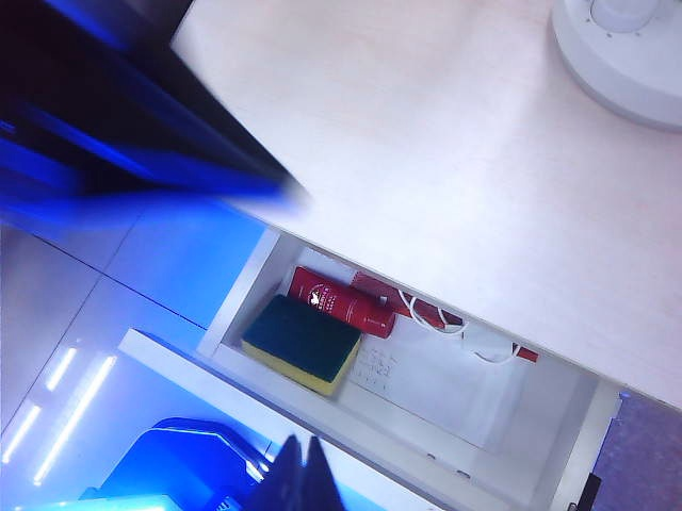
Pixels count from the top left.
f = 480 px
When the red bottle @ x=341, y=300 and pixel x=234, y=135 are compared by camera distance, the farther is the red bottle @ x=341, y=300.
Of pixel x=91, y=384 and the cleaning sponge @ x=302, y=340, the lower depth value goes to the cleaning sponge @ x=302, y=340.
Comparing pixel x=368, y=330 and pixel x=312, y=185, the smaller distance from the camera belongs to pixel x=312, y=185.
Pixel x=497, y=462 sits 460 millimetres from the camera.
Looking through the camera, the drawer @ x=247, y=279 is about 495 millimetres away.
